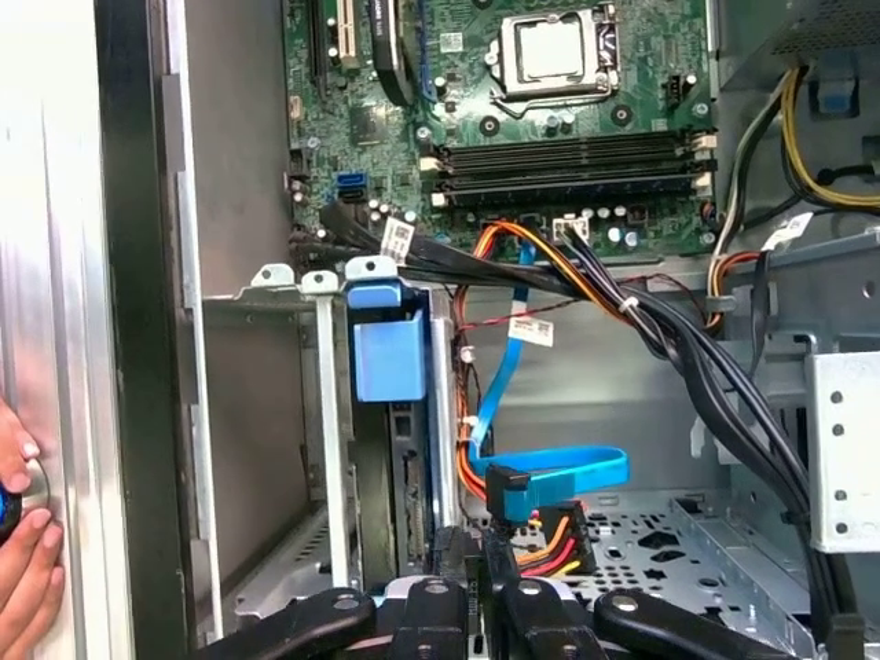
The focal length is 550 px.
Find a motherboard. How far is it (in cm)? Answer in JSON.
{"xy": [447, 116], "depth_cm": 31.7}
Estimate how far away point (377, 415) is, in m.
0.187
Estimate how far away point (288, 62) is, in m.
0.326
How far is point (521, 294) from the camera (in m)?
0.275
